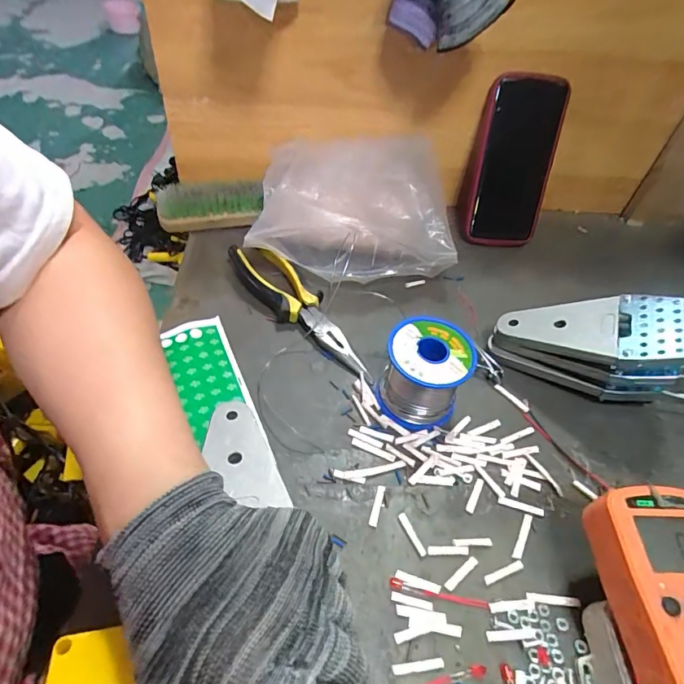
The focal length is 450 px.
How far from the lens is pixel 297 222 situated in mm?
435

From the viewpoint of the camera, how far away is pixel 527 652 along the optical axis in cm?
26.8

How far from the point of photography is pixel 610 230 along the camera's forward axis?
0.575 m

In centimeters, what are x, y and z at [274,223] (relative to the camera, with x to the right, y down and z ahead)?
(-6.6, -11.5, 44.2)

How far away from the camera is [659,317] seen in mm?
351

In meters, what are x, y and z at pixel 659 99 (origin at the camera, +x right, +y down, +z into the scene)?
(0.354, -0.270, 0.507)

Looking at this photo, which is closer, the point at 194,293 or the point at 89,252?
the point at 89,252

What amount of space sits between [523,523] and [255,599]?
212mm

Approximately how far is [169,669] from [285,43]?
19.43 inches

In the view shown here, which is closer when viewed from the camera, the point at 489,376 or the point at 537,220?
the point at 489,376

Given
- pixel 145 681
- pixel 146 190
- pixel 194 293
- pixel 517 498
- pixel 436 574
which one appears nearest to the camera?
pixel 145 681

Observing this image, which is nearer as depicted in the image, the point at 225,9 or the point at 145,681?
the point at 145,681

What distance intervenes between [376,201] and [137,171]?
77.21 inches

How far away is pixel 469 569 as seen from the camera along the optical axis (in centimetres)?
29.7

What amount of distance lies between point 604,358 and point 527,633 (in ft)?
0.658

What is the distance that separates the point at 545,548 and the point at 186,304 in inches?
14.11

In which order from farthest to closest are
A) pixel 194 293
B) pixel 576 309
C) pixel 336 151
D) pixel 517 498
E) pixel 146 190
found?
1. pixel 146 190
2. pixel 336 151
3. pixel 194 293
4. pixel 576 309
5. pixel 517 498

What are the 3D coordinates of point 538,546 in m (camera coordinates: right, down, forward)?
(0.133, 0.139, 0.308)

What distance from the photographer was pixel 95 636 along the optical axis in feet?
0.710

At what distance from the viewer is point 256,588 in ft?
0.612

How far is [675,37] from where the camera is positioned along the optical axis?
0.487 m

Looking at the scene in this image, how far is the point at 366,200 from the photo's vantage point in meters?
0.450

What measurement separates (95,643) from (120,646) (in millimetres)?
12
